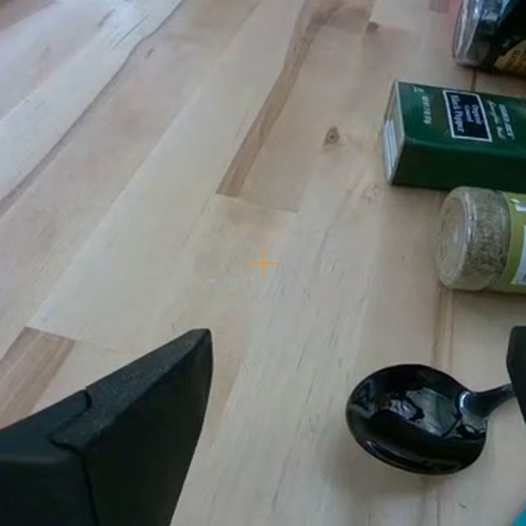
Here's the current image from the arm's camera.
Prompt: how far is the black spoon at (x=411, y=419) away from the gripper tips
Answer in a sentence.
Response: The distance separating the black spoon at (x=411, y=419) from the fingertips is 6.1 centimeters.

